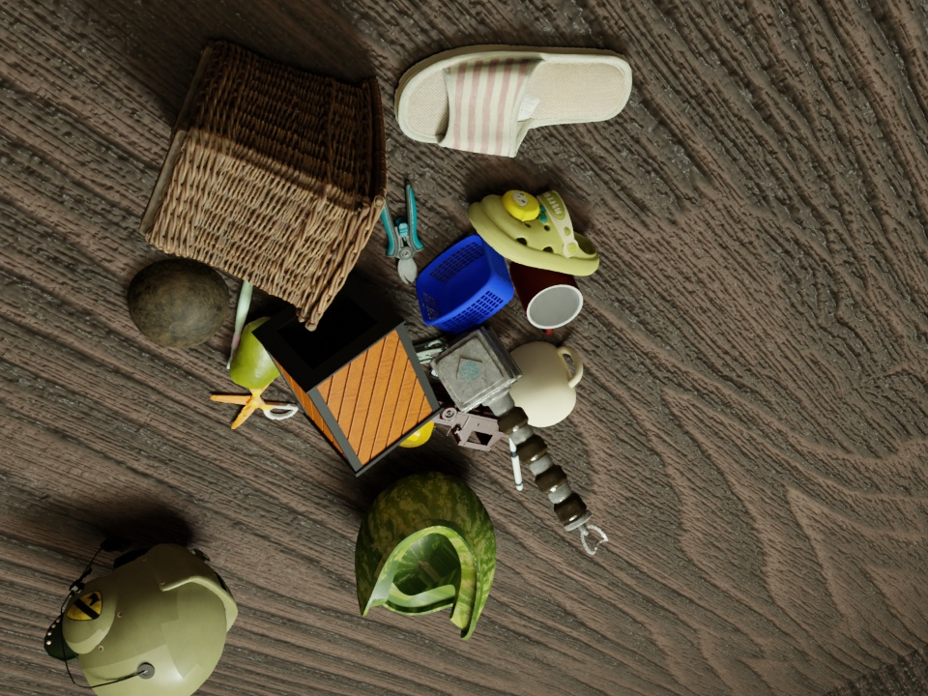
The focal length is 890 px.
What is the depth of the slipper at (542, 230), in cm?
106.3
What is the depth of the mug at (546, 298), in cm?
114.3
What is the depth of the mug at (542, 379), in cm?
125.4
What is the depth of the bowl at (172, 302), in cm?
106.5
